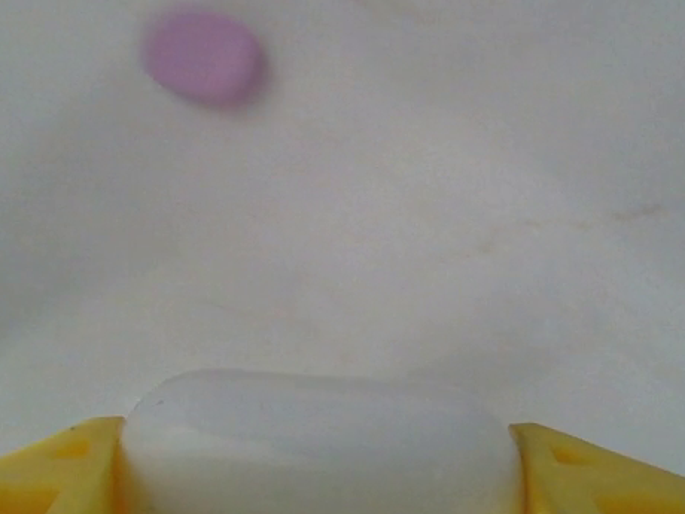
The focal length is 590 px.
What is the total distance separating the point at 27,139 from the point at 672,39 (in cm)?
31.9

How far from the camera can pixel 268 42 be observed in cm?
28.4

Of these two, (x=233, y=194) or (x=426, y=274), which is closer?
(x=426, y=274)

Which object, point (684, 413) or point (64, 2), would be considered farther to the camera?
point (64, 2)

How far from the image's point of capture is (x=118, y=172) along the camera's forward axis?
298 mm

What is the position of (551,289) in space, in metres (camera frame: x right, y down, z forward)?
(0.085, 0.013, 0.243)

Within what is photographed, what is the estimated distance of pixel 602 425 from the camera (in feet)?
0.767

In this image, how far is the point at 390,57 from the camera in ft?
0.882

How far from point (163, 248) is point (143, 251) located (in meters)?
0.011

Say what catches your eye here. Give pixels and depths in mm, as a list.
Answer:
- tabletop [513, 113]: 253 mm
- pink case [203, 55]: 265 mm

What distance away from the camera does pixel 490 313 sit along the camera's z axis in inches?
9.76

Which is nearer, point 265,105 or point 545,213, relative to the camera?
point 545,213

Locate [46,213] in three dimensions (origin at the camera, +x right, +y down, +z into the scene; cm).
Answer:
(-15.9, -2.3, 30.7)

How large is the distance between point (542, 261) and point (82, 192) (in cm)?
23.0

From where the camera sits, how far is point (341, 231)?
0.267 m

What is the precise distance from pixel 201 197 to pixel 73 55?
0.116 metres

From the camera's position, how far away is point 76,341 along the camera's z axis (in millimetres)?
295

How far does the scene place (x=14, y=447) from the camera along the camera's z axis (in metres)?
0.299
